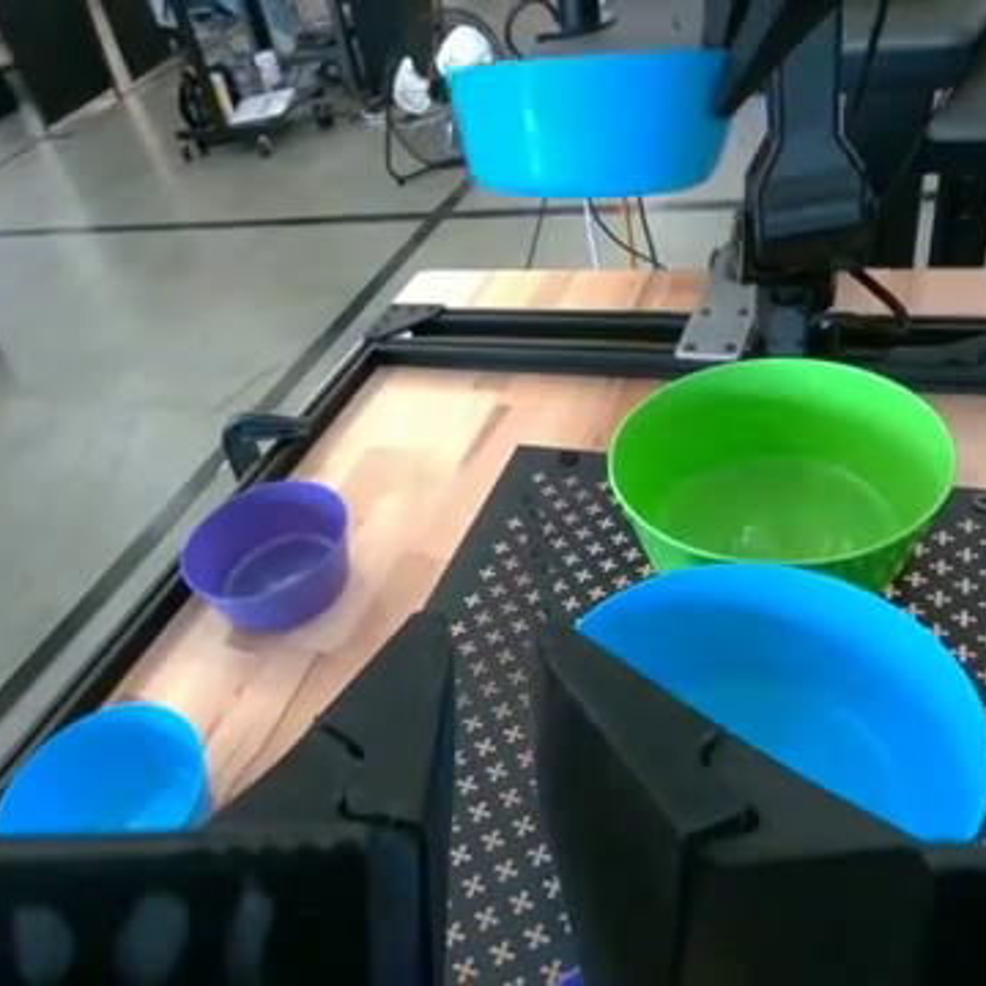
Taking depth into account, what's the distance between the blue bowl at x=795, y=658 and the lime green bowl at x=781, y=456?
The vector from the blue bowl at x=795, y=658 to the lime green bowl at x=781, y=456 has a length of 12 cm.

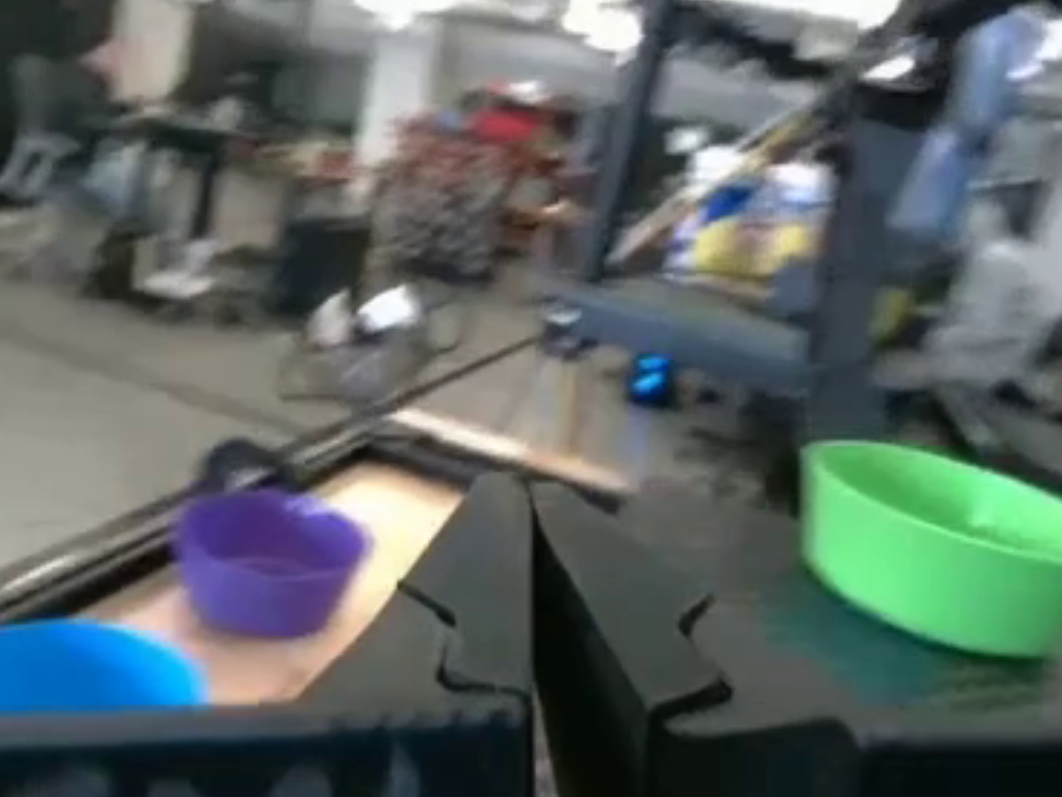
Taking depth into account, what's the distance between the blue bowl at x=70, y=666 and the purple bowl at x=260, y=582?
The vector from the blue bowl at x=70, y=666 to the purple bowl at x=260, y=582 has a length of 9 cm.

